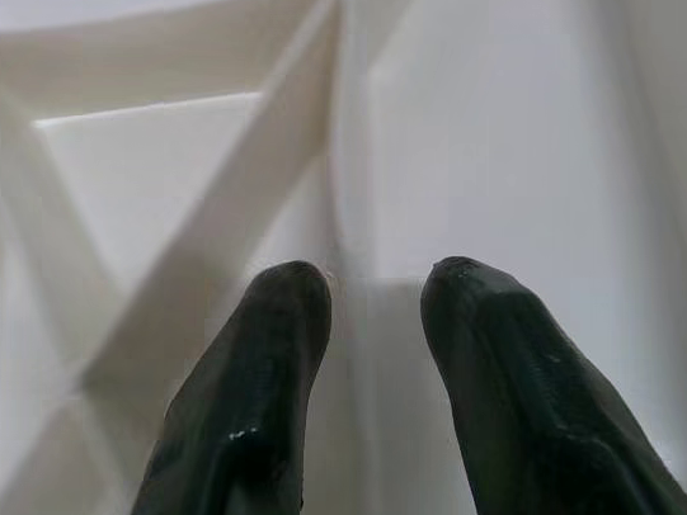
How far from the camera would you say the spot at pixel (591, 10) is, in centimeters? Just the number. 13.4
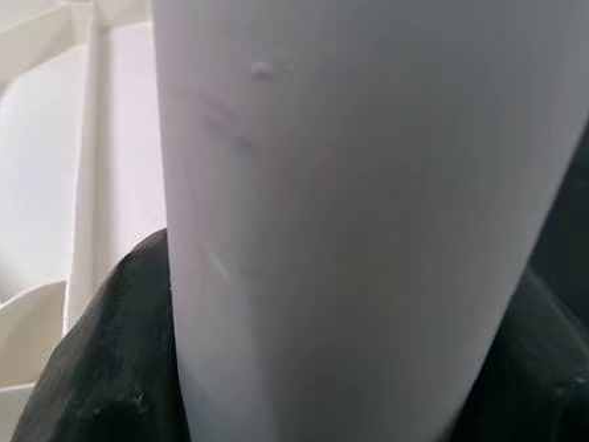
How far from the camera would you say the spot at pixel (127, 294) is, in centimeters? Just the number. 6.4
